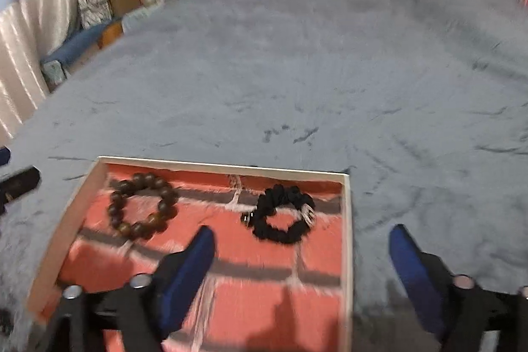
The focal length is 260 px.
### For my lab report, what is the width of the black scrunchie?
About 6.3 centimetres

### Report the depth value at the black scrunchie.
About 26.6 centimetres

